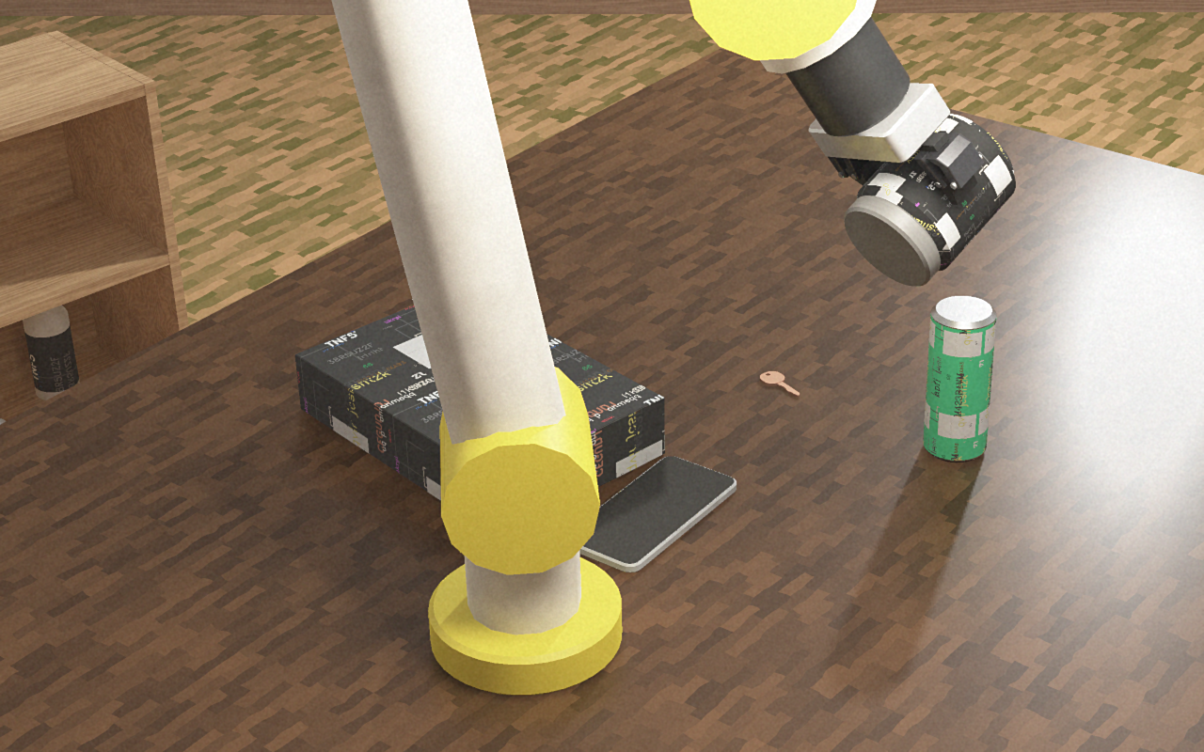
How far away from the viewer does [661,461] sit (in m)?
1.799

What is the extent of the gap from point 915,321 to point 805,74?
0.678 metres

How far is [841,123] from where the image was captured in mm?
1386

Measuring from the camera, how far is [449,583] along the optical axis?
5.282 ft

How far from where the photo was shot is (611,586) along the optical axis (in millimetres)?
1602

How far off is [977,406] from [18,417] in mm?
834

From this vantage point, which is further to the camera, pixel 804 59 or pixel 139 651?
pixel 139 651

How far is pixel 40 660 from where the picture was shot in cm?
159.8

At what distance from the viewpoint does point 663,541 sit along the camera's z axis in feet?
5.567

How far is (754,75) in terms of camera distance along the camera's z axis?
2.537 m

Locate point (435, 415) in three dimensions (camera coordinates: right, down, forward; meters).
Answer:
(-0.138, 0.032, 1.779)

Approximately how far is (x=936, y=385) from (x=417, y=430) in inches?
16.82

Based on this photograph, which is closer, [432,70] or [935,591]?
[432,70]

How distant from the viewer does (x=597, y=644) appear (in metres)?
1.551

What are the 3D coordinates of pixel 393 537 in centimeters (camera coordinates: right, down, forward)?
(-16.7, 12.9, 172.6)

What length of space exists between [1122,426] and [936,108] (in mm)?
558

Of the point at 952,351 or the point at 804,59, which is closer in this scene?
the point at 804,59
